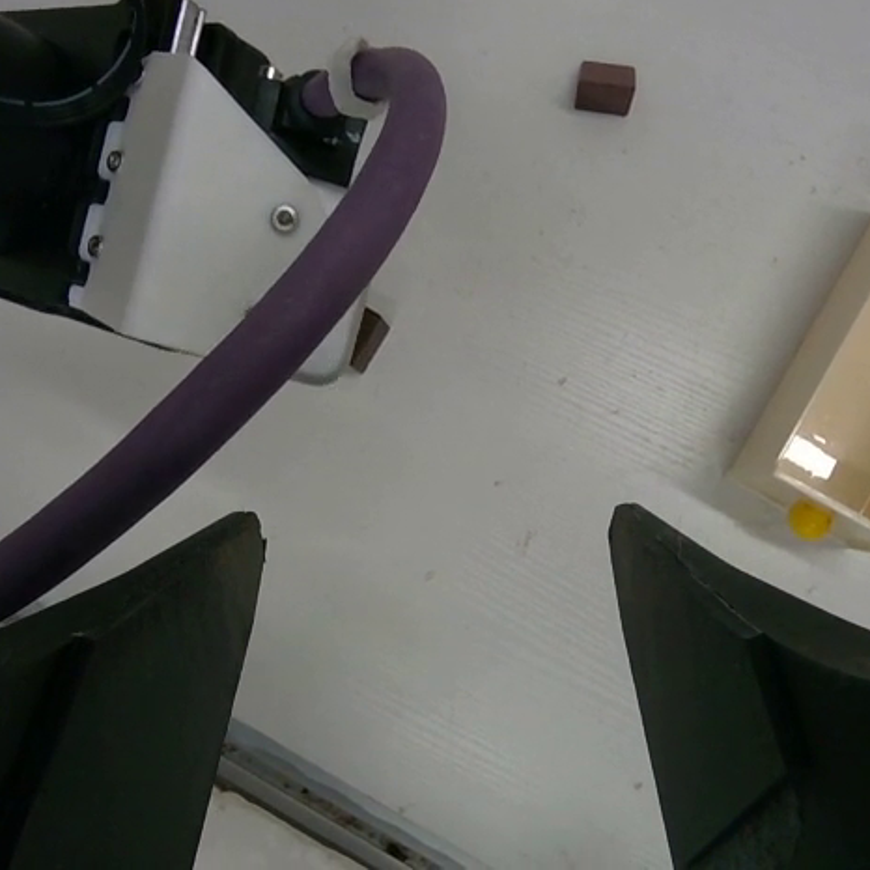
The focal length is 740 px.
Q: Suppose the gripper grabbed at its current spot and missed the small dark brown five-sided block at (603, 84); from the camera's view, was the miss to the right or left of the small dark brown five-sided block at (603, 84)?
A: left
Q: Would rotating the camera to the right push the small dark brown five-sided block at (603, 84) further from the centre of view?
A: no
